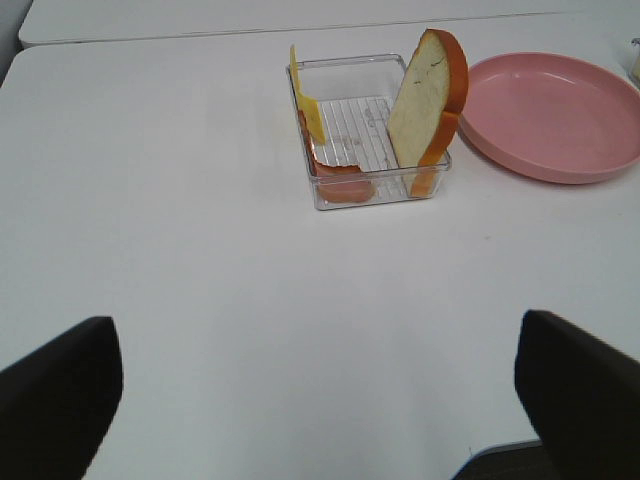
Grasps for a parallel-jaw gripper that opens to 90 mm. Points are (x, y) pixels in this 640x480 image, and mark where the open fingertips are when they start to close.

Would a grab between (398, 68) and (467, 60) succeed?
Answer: Yes

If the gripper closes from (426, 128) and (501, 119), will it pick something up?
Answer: No

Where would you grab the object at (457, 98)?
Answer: [[397, 66], [483, 83]]

